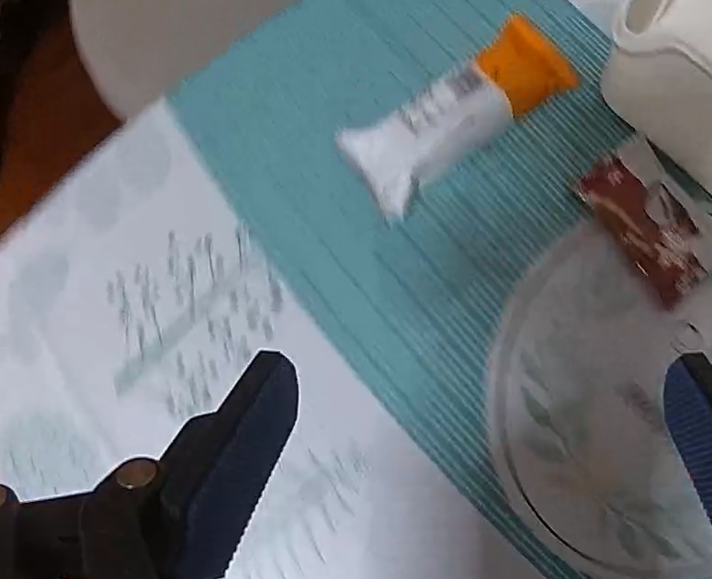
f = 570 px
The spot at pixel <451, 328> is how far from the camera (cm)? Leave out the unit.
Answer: 27
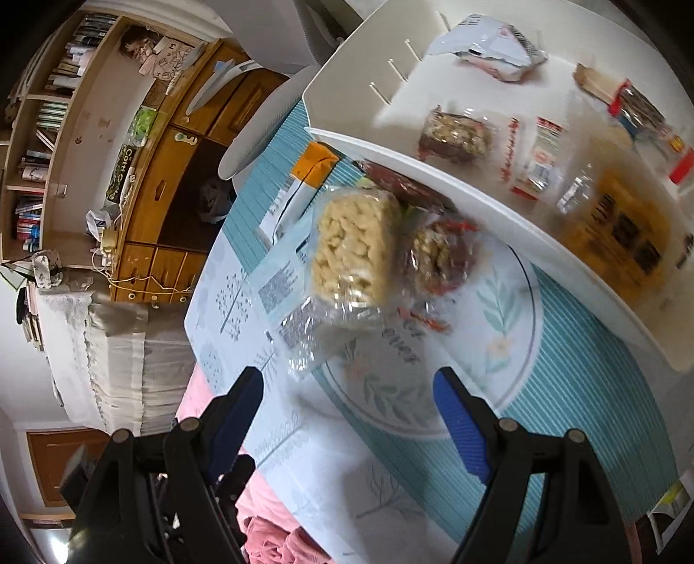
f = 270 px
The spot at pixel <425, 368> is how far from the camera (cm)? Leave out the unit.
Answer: 20
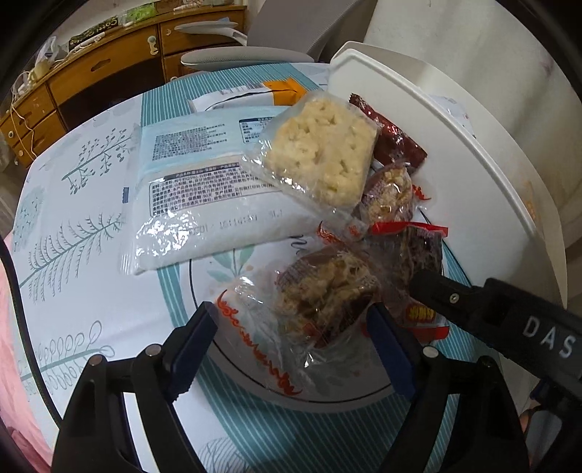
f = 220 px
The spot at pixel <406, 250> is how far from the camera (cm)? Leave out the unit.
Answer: 13
